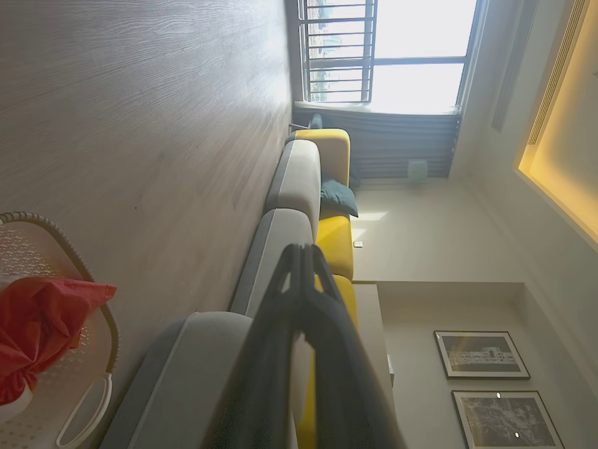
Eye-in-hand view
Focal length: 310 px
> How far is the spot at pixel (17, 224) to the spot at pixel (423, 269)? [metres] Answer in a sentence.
The straight-line distance between the spot at pixel (17, 224) and the spot at pixel (423, 269) is 2.75 meters.
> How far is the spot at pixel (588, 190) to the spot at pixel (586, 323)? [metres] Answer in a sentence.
The straight-line distance between the spot at pixel (588, 190) and the spot at pixel (586, 323) is 1.12 meters.
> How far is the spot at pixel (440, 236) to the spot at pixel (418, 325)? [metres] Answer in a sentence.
The straight-line distance between the spot at pixel (440, 236) and the spot at pixel (418, 325) is 0.98 meters.
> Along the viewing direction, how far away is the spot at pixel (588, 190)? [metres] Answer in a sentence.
Looking through the camera, the spot at pixel (588, 190) is about 2.44 meters away.
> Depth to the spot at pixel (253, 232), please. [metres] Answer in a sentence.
The camera sees the spot at pixel (253, 232) at a depth of 1.84 meters.
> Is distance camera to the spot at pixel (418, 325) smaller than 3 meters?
Yes.
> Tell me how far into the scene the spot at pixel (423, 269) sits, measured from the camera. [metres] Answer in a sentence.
From the lens, the spot at pixel (423, 269) is about 2.67 meters away.
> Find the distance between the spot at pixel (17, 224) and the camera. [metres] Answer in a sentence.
Measured from the camera, the spot at pixel (17, 224) is 0.35 meters away.
